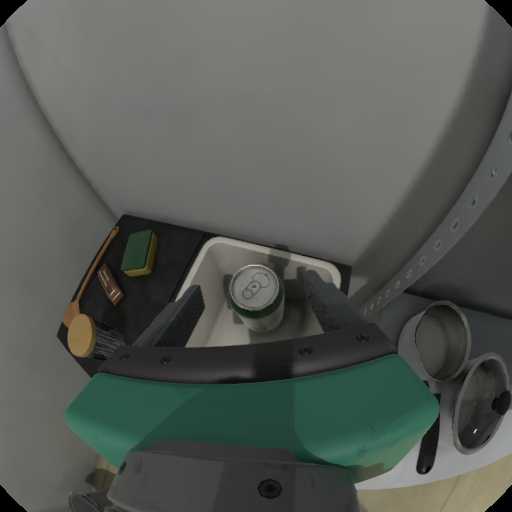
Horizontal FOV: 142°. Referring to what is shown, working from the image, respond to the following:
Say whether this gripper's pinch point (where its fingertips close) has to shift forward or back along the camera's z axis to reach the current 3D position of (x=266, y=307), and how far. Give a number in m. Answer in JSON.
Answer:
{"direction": "forward", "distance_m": 0.032}

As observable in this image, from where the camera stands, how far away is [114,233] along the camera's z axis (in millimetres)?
456

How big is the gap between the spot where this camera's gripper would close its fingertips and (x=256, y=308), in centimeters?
4.3

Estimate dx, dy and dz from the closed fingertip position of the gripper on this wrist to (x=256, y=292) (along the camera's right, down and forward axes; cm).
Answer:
(0.4, 0.9, 3.9)

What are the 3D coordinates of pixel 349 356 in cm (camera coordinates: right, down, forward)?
(2.9, 3.1, 5.5)

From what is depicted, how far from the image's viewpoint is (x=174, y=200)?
0.369 metres

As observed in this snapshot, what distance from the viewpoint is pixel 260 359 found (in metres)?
0.062

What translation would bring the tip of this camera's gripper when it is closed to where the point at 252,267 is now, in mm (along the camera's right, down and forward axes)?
(-1, -17, 58)

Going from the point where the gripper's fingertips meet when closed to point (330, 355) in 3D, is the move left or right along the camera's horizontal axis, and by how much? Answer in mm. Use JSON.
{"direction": "right", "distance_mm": 27}

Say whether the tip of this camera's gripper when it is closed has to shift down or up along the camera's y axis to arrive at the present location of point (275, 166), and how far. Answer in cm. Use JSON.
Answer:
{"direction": "up", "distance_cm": 13.9}

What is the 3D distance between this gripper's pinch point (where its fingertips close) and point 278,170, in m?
0.148

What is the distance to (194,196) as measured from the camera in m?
0.339

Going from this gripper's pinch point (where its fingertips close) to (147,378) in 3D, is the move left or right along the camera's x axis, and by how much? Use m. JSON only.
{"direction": "left", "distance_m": 0.034}

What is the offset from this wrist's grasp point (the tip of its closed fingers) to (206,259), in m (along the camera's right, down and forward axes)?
(-0.065, -0.026, 0.098)

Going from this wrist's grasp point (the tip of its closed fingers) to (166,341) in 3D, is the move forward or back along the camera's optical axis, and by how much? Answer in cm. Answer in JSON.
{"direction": "back", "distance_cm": 7.9}

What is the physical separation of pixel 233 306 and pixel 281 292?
5.6cm

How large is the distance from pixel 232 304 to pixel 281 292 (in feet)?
0.186

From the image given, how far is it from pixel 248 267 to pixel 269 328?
0.340ft

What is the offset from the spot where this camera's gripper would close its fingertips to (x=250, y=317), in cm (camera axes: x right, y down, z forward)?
(-0.3, 3.7, 3.8)

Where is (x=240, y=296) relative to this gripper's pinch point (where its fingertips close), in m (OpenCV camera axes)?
(-0.014, 0.014, 0.041)
